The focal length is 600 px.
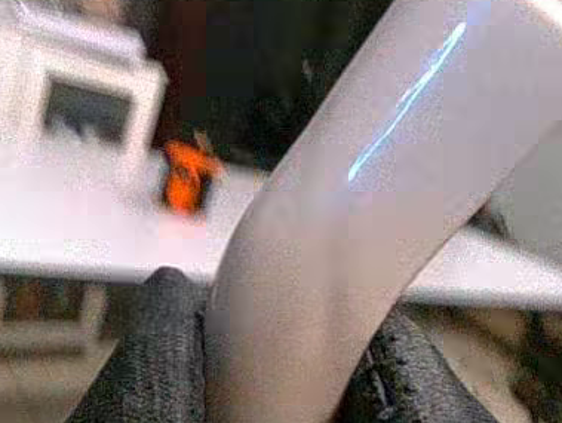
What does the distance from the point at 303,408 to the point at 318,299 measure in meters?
0.01

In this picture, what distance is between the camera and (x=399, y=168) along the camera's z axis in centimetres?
7.0

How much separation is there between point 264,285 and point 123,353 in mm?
18

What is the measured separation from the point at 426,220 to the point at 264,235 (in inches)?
0.73

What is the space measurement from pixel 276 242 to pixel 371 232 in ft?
0.04

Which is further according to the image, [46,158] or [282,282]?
[46,158]

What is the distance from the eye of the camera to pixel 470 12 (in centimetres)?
7.0

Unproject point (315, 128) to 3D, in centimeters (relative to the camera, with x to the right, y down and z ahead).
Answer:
(0.4, -1.0, 7.6)

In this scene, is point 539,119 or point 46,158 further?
point 46,158

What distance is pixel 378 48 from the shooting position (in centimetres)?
7.5

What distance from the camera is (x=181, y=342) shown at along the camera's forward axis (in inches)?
2.76

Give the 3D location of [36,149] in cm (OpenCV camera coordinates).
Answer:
(-36.8, -9.4, 87.9)

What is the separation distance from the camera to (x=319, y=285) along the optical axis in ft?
0.23

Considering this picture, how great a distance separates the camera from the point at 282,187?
7.4 centimetres

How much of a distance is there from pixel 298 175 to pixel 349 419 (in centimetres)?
2.9

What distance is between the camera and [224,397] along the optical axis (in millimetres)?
73

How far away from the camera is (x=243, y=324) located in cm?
7.2

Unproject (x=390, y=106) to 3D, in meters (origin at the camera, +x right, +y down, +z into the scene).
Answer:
(0.012, -0.012, 0.071)

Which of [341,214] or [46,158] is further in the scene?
[46,158]

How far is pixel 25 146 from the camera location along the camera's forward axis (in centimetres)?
87.7
